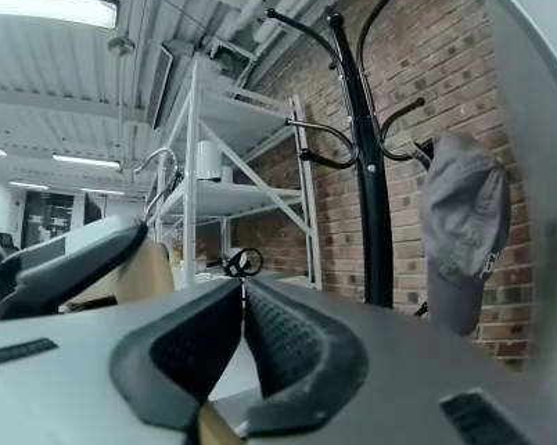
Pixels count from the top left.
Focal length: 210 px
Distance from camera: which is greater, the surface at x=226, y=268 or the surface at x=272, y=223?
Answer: surface at x=272, y=223
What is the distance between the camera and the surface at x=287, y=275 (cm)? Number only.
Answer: 118.1
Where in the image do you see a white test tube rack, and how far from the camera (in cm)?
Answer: Not visible.
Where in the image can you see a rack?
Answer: x=367, y=173
